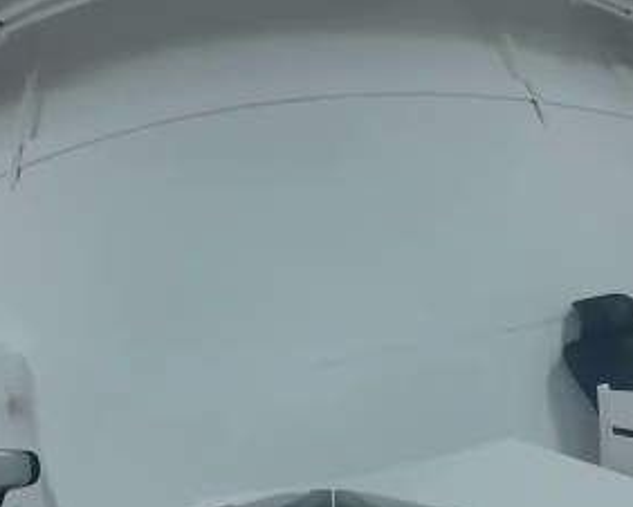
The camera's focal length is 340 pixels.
Out of the spot at pixel (479, 499) and the spot at pixel (243, 200), which is closer in? Answer in a sentence.
Depth-wise, of the spot at pixel (479, 499) and the spot at pixel (243, 200), the nearer is the spot at pixel (479, 499).
Which is further off, the spot at pixel (138, 456) or the spot at pixel (450, 158)? Answer in a sentence.
From the camera's viewpoint, the farther of the spot at pixel (138, 456) and the spot at pixel (450, 158) is the spot at pixel (450, 158).
how far away is the spot at pixel (133, 245) from the camera in this shot
Roughly is fine. Answer in a sentence.
The spot at pixel (133, 245) appears at a camera distance of 1.2 m.
How far into the scene is the spot at pixel (133, 290), counting from the camera? Roughly is fine. Answer in a sentence.
The camera is separated from the spot at pixel (133, 290) by 1.2 m.
Tell me how far into the scene the spot at pixel (212, 61) sits, measured from the camera. Roughly is fine. Answer in a sentence.
The spot at pixel (212, 61) appears at a camera distance of 1.5 m.
Say how far the spot at pixel (133, 290) is from the spot at pixel (450, 158). Roughly is fine. Answer in a sentence.
The segment joining the spot at pixel (133, 290) and the spot at pixel (450, 158) has a length of 1.3 m.
